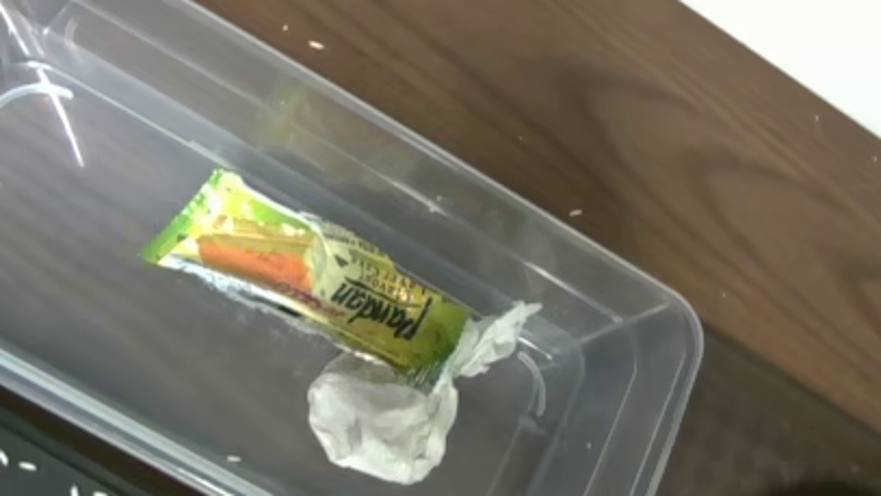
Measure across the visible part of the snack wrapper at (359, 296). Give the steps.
Actual size ≈ 13.6 cm
Endpoints: (180, 212), (458, 343)
Size in the image = √((458 − 180)² + (343 − 212)²) = 307 px
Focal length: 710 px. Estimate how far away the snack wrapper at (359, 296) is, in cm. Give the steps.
Distance = focal length × actual size / size in the image = 710 × 13.6 / 307 = 31.5 cm
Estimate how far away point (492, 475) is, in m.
0.32
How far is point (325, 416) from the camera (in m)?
0.28
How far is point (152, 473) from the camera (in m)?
0.29
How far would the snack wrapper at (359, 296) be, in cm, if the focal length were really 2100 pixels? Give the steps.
Distance = focal length × actual size / size in the image = 2100 × 13.6 / 307 = 93.0 cm
